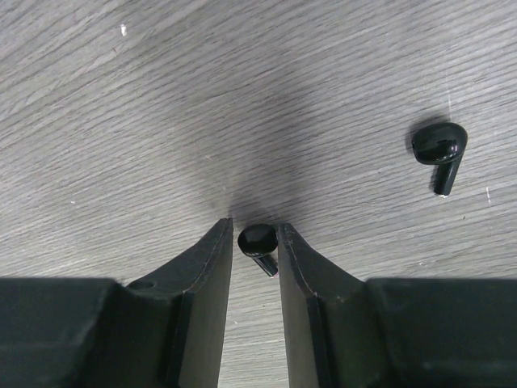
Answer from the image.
Q1. I'm aiming for the black earbud at column 439, row 143: left or right from here?
A1. Right.

